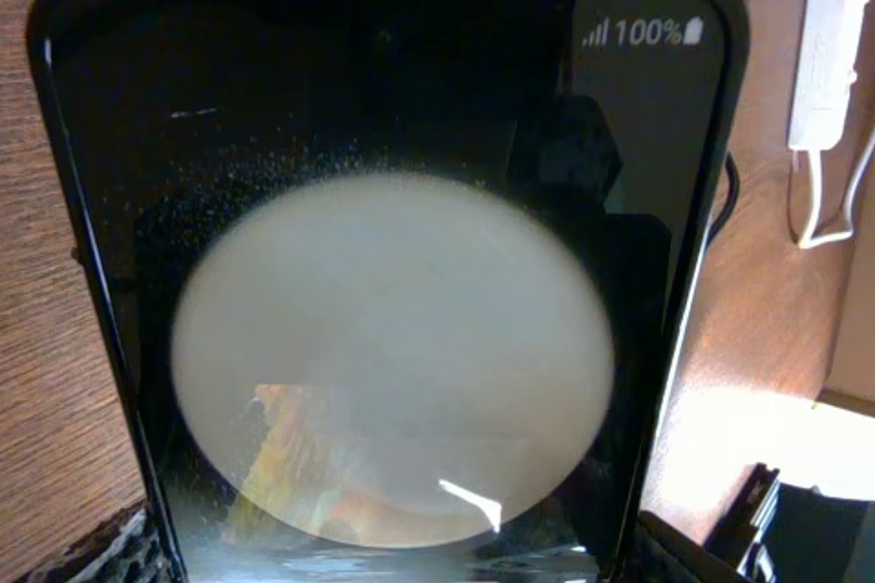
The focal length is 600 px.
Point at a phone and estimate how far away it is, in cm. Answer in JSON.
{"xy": [536, 110], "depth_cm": 6.4}
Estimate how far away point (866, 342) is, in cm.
79.3
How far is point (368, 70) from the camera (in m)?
0.063
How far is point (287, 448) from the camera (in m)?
0.082
